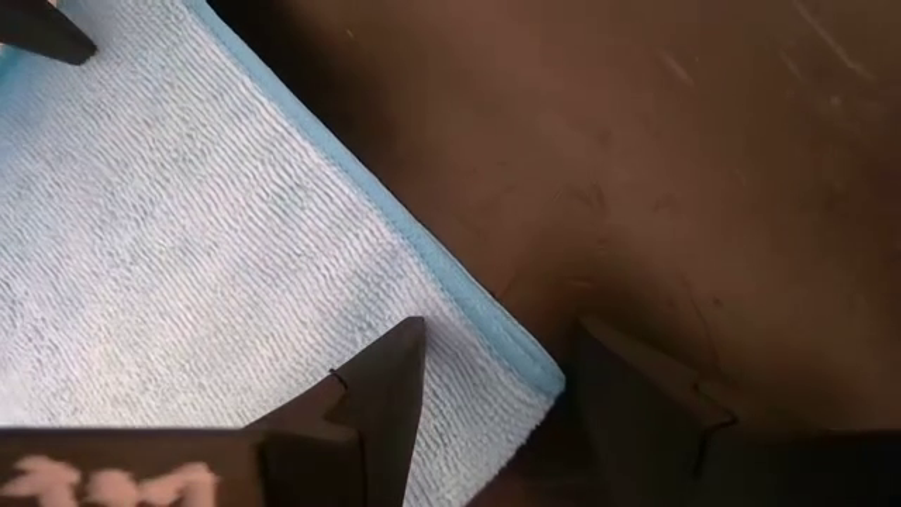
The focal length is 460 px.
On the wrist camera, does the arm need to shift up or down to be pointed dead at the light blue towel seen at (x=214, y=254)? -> up
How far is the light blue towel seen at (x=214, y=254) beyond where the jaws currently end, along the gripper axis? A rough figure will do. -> 0.02 m
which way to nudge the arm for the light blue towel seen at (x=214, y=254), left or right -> left
